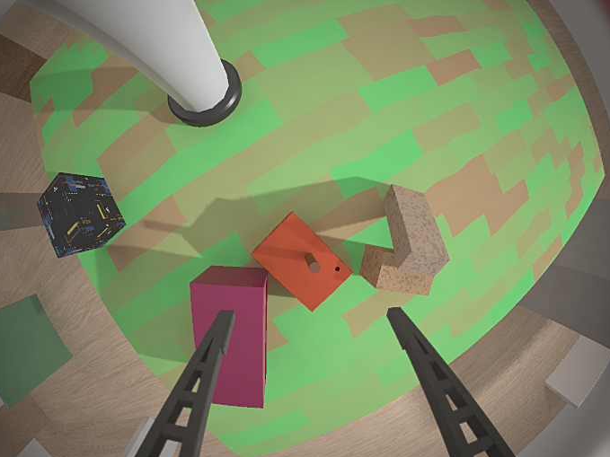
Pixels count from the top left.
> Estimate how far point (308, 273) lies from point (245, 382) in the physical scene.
13.2 centimeters
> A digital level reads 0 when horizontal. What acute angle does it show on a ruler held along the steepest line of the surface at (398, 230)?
90 degrees
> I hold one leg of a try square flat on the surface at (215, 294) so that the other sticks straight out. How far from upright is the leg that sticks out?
0 degrees
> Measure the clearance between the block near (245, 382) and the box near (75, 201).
12.7 centimeters
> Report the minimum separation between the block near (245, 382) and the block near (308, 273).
0.6 centimeters
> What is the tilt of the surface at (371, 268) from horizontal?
90 degrees
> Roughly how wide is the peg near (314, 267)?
0.9 centimeters
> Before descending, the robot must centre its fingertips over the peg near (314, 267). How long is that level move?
1.6 centimeters
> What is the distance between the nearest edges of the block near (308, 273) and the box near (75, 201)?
17.2 centimeters
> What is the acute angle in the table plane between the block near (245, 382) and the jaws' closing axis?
88 degrees
